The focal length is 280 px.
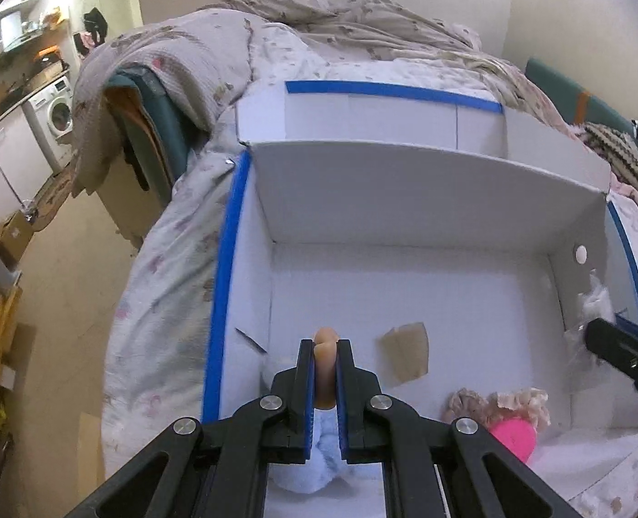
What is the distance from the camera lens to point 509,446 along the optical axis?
14.4 cm

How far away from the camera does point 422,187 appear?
195 millimetres

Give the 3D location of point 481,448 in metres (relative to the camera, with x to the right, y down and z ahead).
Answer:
(0.040, 0.046, 0.049)

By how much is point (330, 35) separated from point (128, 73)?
1.050 metres

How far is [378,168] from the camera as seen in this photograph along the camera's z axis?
0.596 feet

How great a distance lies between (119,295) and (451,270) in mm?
1059

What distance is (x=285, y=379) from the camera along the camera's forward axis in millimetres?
92

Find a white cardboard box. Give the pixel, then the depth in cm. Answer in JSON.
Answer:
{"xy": [418, 191], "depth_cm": 19.9}

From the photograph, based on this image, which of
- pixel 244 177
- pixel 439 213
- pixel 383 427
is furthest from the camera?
pixel 439 213

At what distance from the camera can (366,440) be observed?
6.3 cm

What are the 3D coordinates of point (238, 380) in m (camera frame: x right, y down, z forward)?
(-0.045, 0.066, 0.140)

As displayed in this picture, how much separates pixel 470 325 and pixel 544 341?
10.0 centimetres

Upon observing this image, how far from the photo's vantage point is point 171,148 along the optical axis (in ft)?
1.328

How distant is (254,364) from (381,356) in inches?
4.14

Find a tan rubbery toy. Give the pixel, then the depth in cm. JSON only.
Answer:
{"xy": [325, 373], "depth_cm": 10.2}

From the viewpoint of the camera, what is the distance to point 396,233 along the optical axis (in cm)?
25.1

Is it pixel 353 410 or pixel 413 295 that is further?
pixel 413 295

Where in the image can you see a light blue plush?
(314, 461)

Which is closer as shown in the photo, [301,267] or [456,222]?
[456,222]

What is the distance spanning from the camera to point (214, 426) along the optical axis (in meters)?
0.068
